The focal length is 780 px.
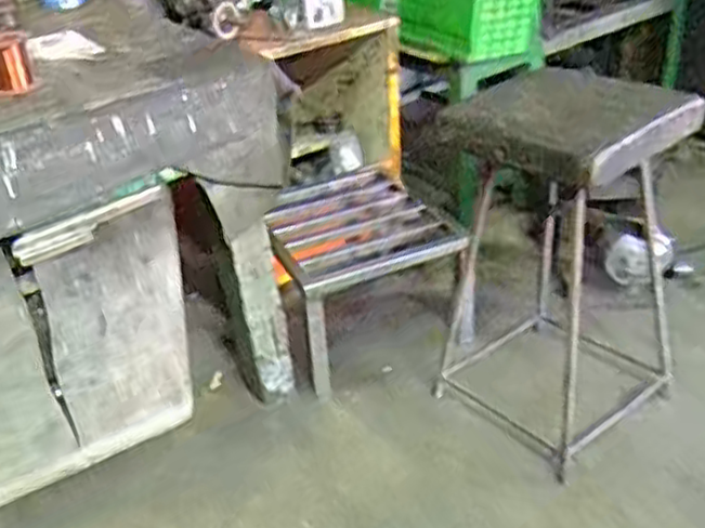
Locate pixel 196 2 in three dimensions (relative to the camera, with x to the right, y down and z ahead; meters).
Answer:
(-0.274, -0.459, 1.358)

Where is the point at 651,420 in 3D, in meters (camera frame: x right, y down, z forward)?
(0.441, 0.231, 1.167)

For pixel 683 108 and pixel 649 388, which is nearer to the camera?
pixel 683 108

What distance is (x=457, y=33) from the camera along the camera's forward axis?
4.772ft

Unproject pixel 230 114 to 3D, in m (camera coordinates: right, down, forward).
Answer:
(-0.159, -0.194, 1.004)

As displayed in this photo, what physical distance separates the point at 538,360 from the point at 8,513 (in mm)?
876

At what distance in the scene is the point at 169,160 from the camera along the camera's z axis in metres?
0.985

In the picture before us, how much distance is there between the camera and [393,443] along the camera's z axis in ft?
3.913

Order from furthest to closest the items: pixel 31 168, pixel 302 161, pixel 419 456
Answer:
pixel 302 161 → pixel 419 456 → pixel 31 168

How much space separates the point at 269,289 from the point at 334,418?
0.239 metres

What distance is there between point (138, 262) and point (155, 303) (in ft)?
0.270

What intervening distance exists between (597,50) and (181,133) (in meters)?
1.258

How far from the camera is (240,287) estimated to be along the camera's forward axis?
1.143 m

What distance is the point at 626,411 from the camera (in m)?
1.178

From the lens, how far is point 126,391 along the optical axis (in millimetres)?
1121

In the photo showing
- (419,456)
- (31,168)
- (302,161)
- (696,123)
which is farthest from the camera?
(302,161)

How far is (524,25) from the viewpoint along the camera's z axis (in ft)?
4.917

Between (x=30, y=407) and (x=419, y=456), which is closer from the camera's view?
(x=30, y=407)

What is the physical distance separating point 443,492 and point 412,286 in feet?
1.813

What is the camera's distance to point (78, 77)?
0.978 m

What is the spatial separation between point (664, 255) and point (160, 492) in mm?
896

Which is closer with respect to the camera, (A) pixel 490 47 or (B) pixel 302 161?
(A) pixel 490 47

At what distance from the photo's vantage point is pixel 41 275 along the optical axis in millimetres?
949
